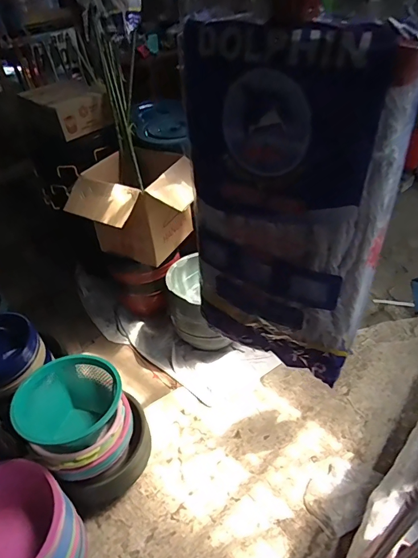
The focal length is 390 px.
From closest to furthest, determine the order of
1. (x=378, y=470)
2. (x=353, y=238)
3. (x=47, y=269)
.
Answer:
(x=353, y=238) < (x=378, y=470) < (x=47, y=269)

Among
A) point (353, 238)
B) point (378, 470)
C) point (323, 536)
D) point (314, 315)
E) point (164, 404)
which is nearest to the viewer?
point (353, 238)

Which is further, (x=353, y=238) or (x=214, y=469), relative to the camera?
(x=214, y=469)

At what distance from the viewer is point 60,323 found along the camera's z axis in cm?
217.4

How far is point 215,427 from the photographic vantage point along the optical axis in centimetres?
165.4

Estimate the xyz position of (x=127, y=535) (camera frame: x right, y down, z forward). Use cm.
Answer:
(-29.3, 91.9, 134.5)

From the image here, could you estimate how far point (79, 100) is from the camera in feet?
5.734

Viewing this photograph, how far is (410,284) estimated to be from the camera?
7.245 ft

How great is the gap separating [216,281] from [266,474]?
52.40 inches

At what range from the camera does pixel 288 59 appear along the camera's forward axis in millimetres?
242

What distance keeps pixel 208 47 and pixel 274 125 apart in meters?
0.073

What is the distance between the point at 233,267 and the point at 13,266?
2.375 metres

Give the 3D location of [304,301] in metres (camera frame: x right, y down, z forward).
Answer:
(0.082, 0.020, 0.338)

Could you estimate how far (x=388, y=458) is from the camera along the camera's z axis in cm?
150.9

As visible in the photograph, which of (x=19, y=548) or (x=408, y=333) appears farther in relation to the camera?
(x=408, y=333)

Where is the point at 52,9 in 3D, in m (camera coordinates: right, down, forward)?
(-0.820, -1.402, 2.072)

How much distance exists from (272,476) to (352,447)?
34.7 centimetres

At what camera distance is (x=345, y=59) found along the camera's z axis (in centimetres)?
22.5

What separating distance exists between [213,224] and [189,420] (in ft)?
4.835

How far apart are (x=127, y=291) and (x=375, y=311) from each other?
128.4 centimetres

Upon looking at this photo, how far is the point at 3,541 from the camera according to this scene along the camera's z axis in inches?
44.33

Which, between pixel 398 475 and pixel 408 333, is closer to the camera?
pixel 398 475

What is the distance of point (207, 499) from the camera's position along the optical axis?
1.423 m
